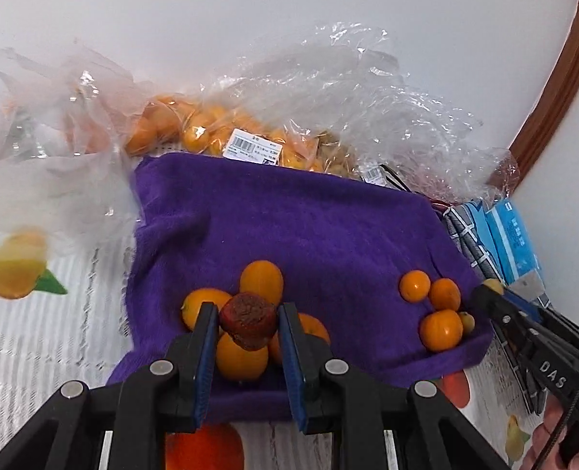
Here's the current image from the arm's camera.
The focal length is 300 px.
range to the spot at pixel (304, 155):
330 mm
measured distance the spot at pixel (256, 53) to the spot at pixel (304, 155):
149 mm
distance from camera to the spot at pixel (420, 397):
67 mm
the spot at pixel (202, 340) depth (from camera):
90 mm
